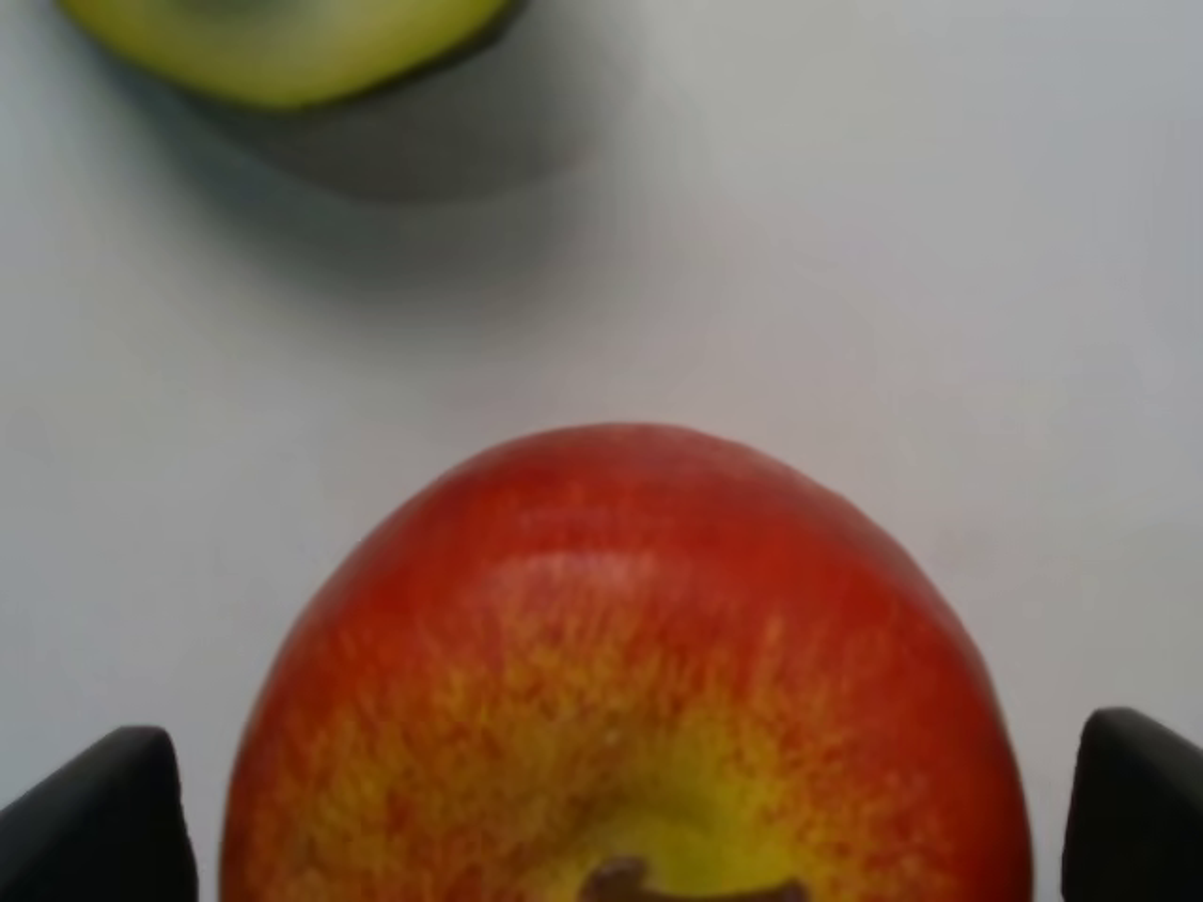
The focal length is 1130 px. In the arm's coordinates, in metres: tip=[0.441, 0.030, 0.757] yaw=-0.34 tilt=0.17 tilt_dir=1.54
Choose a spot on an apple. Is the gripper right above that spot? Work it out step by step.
Apple: at (621, 658)
Spot straight below the gripper: (640, 749)
Error right in the image ≈ -0.002 m
Error up in the image ≈ 0.020 m
Image right, in the arm's axes = (cos(yaw), sin(yaw)) = (cos(-0.34), sin(-0.34)) = (0.943, -0.333)
Image up, in the arm's axes = (-sin(yaw), cos(yaw)) = (0.333, 0.943)
Move = error right × image right + error up × image up = -0.002 × (0.943, -0.333) + 0.020 × (0.333, 0.943) = (0.005, 0.020) m
Goal = tip + move = (0.441, 0.030) + (0.005, 0.020) = (0.446, 0.050) m
Length of the move = √(0.005² + 0.020²) = 0.021 m
Lined up (within 0.02 m)? 0.021 ≥ 0.02, so no
